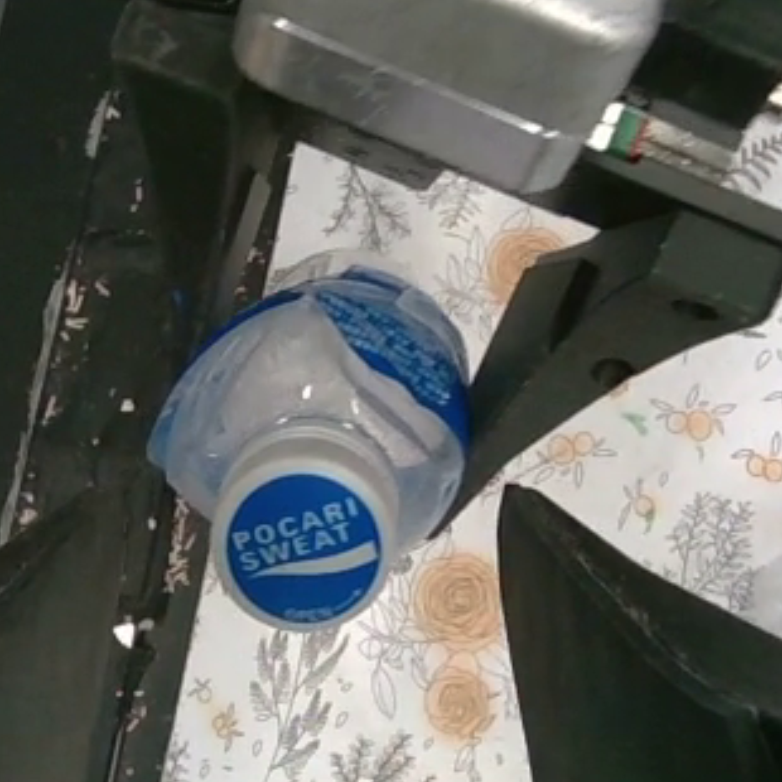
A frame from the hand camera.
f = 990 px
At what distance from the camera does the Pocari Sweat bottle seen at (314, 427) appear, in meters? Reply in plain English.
Looking through the camera, the Pocari Sweat bottle seen at (314, 427) is about 0.171 meters away.
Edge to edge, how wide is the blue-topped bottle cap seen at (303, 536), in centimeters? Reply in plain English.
The blue-topped bottle cap seen at (303, 536) is approximately 2.8 centimeters in width.
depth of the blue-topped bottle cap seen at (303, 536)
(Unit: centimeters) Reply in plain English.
From the lens, the blue-topped bottle cap seen at (303, 536) is about 15.6 centimeters away.
